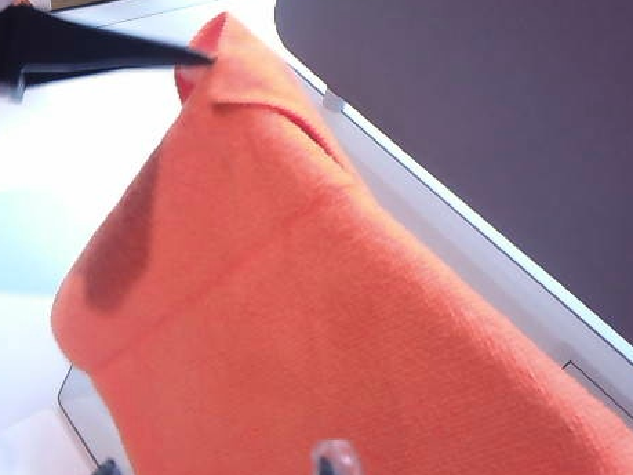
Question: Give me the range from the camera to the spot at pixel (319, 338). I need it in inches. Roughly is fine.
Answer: about 9 inches

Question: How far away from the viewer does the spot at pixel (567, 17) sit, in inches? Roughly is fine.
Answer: about 17 inches

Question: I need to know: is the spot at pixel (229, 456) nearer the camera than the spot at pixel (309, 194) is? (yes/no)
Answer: no

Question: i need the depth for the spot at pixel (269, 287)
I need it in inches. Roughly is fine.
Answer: about 10 inches

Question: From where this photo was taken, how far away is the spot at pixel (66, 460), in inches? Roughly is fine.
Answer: about 14 inches

